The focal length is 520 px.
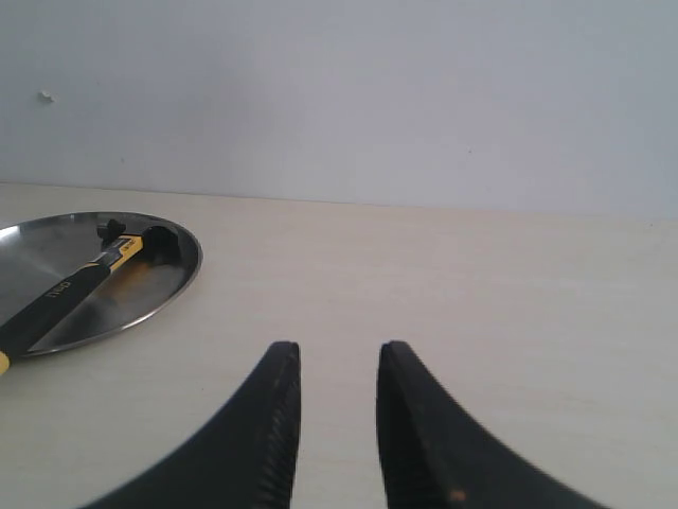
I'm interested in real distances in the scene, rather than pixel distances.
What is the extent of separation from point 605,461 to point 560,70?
0.414 metres

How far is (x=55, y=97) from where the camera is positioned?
2.177 ft

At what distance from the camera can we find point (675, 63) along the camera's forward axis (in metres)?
0.564

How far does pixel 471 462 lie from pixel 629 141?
64.8 centimetres

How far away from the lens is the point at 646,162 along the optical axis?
0.626 metres

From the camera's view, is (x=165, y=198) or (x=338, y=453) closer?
(x=338, y=453)

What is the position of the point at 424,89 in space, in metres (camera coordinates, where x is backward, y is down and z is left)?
(-0.606, -0.168, -0.101)

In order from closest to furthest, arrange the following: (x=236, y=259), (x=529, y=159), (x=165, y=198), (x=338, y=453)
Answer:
(x=338, y=453) < (x=236, y=259) < (x=529, y=159) < (x=165, y=198)

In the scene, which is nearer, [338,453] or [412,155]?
[338,453]

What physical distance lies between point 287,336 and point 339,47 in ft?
1.096

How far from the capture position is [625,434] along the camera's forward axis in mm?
362

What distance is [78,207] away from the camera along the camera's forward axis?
66.6 cm

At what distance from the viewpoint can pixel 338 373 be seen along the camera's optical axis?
16.04 inches

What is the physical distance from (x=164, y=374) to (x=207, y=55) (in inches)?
14.96

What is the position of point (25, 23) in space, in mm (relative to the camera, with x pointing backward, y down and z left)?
(-620, -248, 366)

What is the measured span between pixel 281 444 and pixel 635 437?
359 mm

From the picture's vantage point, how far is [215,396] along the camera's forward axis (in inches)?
15.13

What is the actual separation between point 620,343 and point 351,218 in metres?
0.324

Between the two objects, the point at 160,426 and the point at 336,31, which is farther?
the point at 336,31

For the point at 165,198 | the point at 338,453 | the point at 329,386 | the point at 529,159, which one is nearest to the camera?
the point at 338,453

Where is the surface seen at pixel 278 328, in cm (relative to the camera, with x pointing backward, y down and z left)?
(-45.8, 8.2, 5.1)

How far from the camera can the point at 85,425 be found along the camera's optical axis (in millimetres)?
356

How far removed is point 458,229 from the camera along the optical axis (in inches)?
25.03
